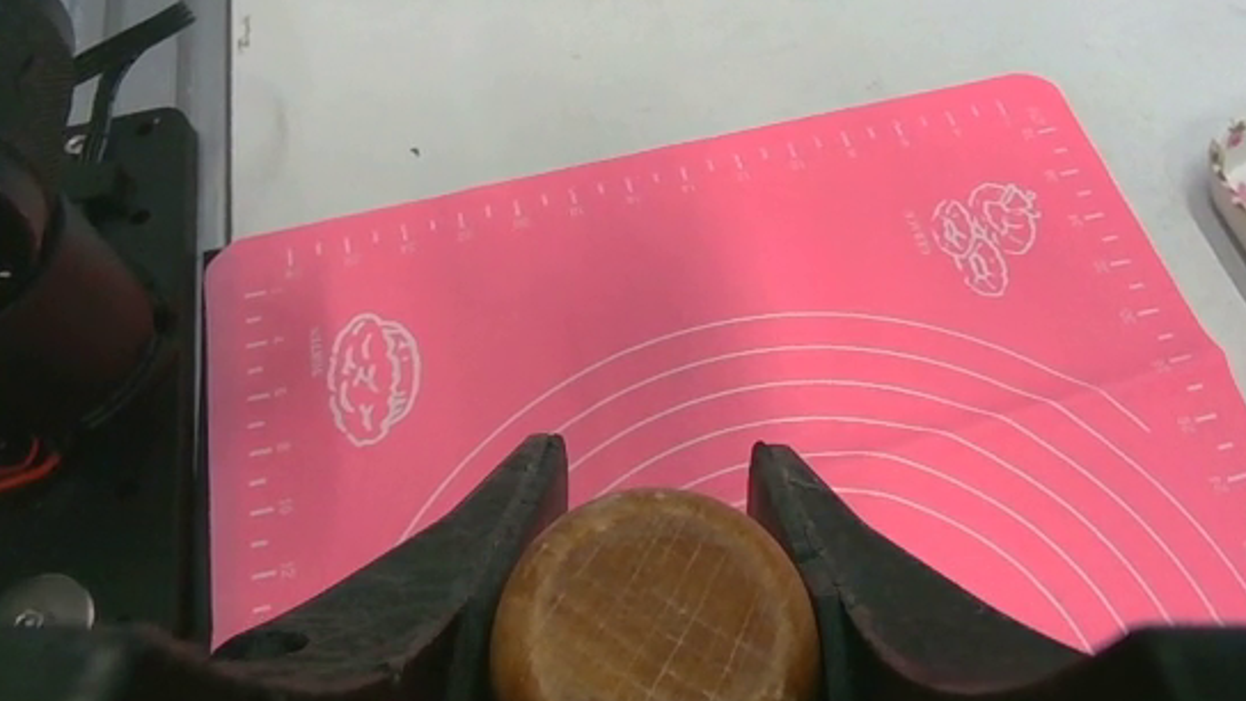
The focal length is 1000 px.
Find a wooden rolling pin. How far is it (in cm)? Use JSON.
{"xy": [653, 644], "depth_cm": 8.2}
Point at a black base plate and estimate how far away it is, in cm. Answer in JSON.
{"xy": [108, 528], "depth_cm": 27.8}
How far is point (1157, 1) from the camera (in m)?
0.380
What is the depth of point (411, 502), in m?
0.288
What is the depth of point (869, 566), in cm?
9.5
